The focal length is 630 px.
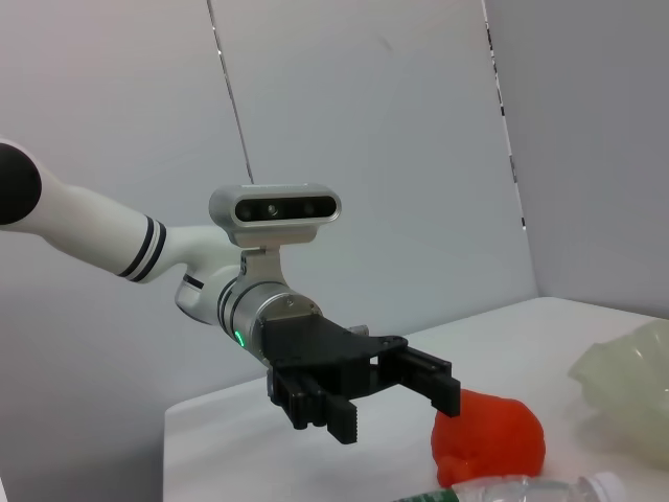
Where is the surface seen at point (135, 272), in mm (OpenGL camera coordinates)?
(-182, -17, -563)

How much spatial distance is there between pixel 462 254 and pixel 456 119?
20.7cm

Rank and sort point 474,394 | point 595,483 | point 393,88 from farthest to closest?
point 393,88 → point 474,394 → point 595,483

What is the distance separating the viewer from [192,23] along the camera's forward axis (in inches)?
33.06

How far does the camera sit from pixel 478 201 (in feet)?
3.240

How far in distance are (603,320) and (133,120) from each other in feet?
2.163

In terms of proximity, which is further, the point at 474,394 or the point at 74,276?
the point at 74,276

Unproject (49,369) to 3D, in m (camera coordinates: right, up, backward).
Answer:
(-0.373, -0.149, -0.816)

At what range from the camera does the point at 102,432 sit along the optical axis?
838 millimetres

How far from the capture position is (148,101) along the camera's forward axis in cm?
83.0

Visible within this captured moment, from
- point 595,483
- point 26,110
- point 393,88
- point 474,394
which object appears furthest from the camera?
point 393,88

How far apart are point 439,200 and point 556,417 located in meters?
0.464

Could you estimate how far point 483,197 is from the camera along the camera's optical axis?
3.246 feet

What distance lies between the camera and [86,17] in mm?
802

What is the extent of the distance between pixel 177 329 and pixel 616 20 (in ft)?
2.209

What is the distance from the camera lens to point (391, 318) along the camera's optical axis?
0.955 m

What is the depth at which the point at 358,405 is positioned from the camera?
2.291 ft

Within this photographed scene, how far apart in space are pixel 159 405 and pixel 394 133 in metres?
0.507

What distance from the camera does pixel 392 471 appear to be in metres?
0.525

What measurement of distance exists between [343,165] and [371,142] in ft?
0.181

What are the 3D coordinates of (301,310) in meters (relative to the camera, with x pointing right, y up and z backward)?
(-0.030, -0.043, -0.470)

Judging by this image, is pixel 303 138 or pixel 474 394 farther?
pixel 303 138

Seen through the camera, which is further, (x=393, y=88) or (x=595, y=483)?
(x=393, y=88)
